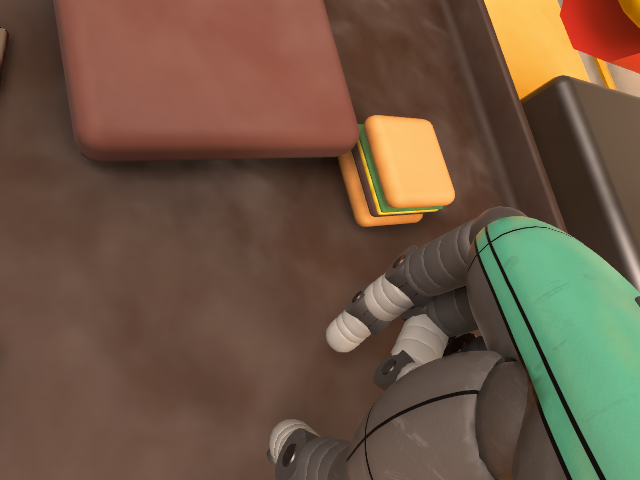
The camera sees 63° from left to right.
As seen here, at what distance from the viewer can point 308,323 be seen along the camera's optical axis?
0.224 m

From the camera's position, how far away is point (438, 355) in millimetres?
171

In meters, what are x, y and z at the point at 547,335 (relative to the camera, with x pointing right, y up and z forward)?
(0.040, -0.017, 0.092)

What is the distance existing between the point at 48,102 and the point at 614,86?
4.457 ft

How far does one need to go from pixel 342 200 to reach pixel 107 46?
12.4 centimetres

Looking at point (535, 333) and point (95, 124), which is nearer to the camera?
point (535, 333)

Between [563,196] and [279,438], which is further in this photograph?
[563,196]

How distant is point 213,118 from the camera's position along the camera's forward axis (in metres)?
0.199

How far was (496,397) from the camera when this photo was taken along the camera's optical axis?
9.1 centimetres

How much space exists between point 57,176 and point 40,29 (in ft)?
0.204

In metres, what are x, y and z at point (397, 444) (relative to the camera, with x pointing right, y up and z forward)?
(0.015, -0.040, 0.101)

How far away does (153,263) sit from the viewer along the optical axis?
195 millimetres

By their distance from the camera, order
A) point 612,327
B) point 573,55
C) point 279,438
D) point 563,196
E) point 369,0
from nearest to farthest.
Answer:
point 612,327
point 279,438
point 369,0
point 563,196
point 573,55

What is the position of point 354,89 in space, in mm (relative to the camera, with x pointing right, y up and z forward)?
(19, 85, 292)

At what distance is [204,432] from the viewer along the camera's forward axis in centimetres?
18.5

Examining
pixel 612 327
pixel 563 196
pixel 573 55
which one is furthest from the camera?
pixel 573 55

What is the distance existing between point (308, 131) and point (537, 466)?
16.7 centimetres

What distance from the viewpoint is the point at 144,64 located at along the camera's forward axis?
19.2cm

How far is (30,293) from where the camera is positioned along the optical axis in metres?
0.169

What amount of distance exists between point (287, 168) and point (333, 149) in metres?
0.026

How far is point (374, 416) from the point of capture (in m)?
0.110

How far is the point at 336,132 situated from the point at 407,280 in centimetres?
8.5

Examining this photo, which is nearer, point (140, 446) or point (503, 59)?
point (140, 446)
